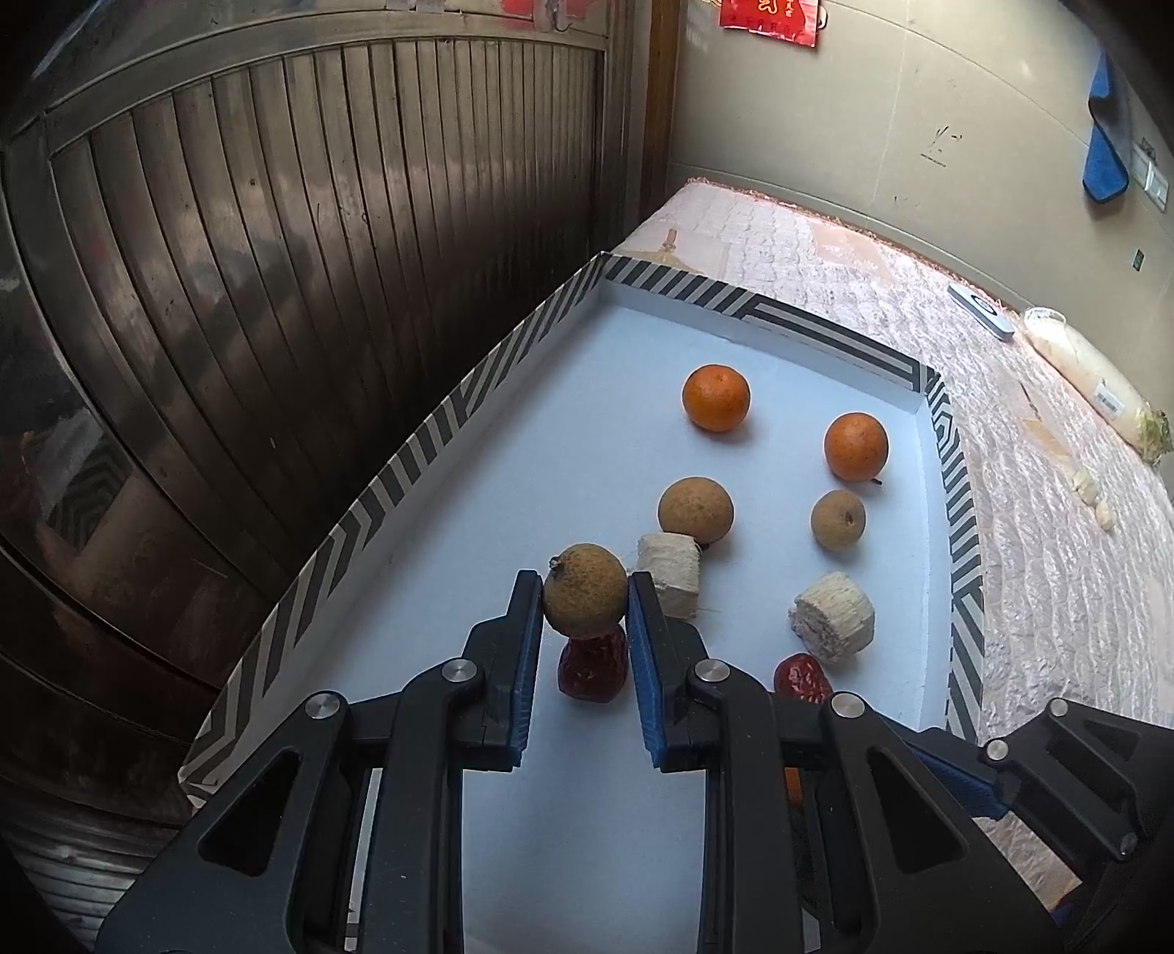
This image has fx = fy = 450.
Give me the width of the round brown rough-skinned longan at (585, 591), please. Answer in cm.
2.1 centimetres
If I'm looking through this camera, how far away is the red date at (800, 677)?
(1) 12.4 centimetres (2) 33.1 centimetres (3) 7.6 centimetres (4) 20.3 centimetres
1
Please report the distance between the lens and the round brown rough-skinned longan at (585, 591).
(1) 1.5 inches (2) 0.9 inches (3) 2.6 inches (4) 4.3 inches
4
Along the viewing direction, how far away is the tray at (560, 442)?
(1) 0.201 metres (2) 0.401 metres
1
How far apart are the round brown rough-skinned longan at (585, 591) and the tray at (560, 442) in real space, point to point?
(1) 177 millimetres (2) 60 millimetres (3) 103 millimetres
3
